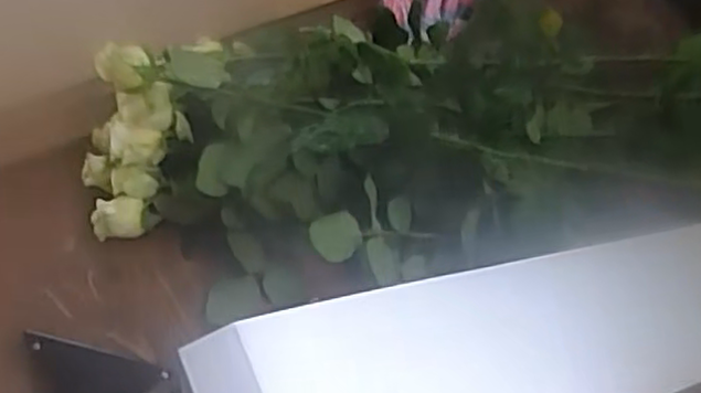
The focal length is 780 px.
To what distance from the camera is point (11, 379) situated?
63.4cm

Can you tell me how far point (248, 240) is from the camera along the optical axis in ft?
2.23

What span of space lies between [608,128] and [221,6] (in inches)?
18.85

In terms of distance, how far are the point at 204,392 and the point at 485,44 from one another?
1.560ft

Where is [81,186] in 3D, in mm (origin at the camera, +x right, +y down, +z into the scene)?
(-244, -9, 708)

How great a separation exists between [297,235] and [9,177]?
0.915 feet

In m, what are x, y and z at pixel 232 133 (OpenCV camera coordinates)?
(-0.101, -0.054, 0.671)

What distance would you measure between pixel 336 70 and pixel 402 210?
0.461 ft

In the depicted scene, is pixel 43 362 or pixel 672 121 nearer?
pixel 43 362

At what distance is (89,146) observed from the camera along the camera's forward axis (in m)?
0.72

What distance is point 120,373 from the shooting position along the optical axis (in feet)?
2.07

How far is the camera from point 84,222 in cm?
69.9

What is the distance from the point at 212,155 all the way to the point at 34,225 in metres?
0.19

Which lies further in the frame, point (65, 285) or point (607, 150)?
point (607, 150)

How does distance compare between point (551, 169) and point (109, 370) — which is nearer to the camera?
point (109, 370)

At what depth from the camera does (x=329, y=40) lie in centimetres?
68.7

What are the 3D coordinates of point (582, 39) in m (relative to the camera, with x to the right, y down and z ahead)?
(0.258, -0.175, 0.878)

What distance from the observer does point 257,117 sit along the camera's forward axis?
2.208 feet

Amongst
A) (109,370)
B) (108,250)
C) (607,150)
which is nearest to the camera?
(109,370)

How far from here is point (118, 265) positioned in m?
0.69

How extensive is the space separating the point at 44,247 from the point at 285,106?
248mm

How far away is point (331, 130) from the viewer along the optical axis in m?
0.62

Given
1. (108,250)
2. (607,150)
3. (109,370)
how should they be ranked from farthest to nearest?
(607,150), (108,250), (109,370)
